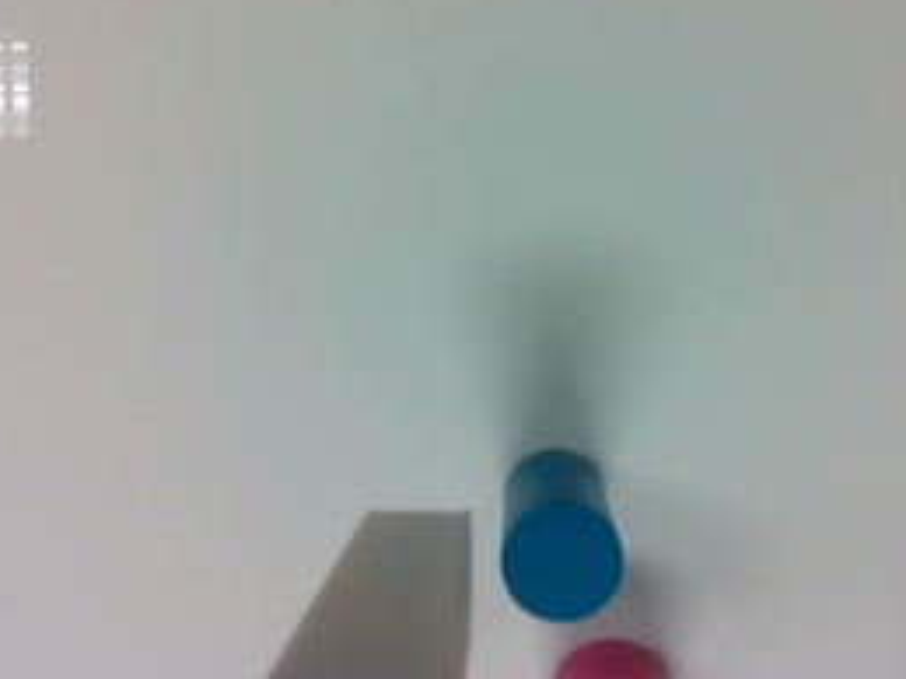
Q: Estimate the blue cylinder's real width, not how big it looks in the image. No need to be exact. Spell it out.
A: twenty-six millimetres
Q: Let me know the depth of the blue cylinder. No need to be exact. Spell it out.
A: two hundred forty-seven millimetres
